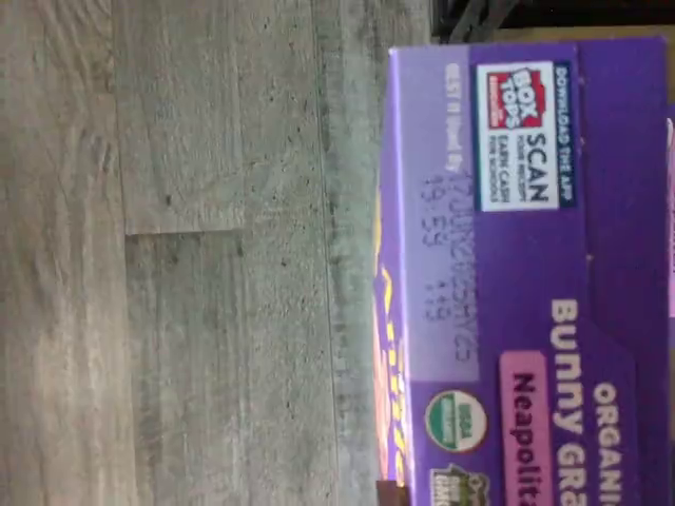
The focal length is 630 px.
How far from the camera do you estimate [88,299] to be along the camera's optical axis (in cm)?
45.0

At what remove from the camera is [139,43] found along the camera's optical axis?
0.453m

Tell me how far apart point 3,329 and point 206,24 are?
0.843 feet

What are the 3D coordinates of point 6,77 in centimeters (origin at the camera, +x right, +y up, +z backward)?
(-23.8, 13.1, -44.8)

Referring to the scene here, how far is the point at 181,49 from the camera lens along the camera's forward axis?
45.5 cm

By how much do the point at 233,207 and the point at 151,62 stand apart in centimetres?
11.7

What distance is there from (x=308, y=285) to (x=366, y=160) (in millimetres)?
100

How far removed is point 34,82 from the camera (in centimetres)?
45.0

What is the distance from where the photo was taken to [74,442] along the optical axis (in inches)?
17.65

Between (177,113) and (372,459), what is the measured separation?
0.285 metres

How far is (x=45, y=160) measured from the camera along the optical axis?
0.450 m

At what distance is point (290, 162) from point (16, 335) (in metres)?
0.227

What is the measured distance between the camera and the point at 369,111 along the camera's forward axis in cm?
46.3

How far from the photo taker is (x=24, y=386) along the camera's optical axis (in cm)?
44.7

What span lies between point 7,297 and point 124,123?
14.6cm

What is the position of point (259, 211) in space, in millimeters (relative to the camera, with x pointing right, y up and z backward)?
(-62, 38, -457)

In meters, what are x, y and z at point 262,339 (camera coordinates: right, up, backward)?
(-0.061, -0.054, -0.456)

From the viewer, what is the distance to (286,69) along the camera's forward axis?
459 mm
